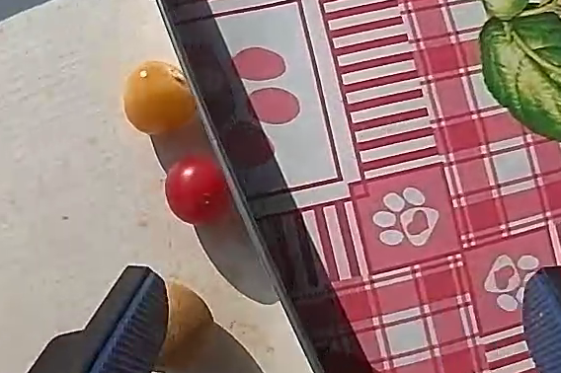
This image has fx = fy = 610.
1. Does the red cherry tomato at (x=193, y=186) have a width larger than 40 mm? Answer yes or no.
No
